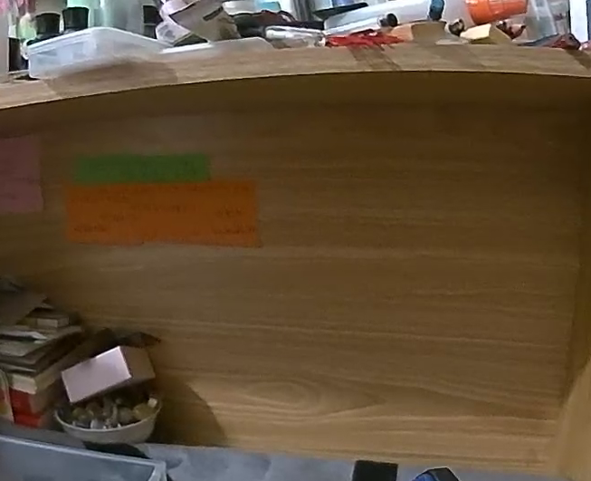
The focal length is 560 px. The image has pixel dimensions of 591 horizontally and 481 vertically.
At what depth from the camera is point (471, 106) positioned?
1.618ft

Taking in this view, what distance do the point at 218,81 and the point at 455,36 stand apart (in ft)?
0.463

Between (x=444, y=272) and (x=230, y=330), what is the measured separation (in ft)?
0.732

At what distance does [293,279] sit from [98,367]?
0.688ft

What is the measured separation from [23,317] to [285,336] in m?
0.276

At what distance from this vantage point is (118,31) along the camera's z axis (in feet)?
0.981

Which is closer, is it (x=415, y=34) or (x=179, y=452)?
(x=415, y=34)

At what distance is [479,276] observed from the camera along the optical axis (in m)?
0.519

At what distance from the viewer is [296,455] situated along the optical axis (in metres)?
0.568

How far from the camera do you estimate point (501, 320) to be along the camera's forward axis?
52.2 centimetres

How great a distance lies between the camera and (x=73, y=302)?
583mm

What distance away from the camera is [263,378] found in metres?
0.564

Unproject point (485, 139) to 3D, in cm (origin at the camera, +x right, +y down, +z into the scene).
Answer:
(18.0, -9.7, 49.9)

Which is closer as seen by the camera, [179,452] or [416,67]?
[416,67]

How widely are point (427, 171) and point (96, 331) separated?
1.269 feet

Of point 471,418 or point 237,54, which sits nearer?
point 237,54

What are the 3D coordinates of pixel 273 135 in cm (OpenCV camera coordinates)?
(-1.8, -10.0, 52.9)

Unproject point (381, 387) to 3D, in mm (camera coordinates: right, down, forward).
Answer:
(90, 144, 548)

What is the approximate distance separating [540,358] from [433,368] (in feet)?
0.375

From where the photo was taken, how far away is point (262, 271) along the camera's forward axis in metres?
0.550

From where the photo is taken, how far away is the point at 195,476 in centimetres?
47.3

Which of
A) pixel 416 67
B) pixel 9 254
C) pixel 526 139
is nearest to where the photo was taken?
pixel 416 67

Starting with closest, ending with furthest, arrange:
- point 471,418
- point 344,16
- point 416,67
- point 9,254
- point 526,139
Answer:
point 416,67 → point 344,16 → point 526,139 → point 471,418 → point 9,254
